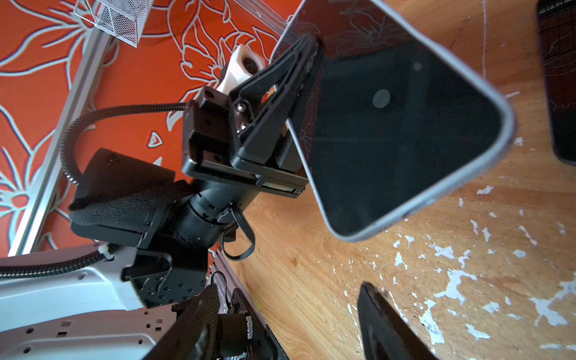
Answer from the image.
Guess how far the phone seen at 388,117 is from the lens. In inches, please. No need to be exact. 3 in
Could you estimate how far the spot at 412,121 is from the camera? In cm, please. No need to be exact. 8 cm
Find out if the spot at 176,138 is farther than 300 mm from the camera Yes
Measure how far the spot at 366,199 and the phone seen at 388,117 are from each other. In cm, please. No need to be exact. 3 cm
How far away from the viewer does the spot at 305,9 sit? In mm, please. 145 mm
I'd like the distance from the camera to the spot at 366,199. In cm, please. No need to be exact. 9 cm
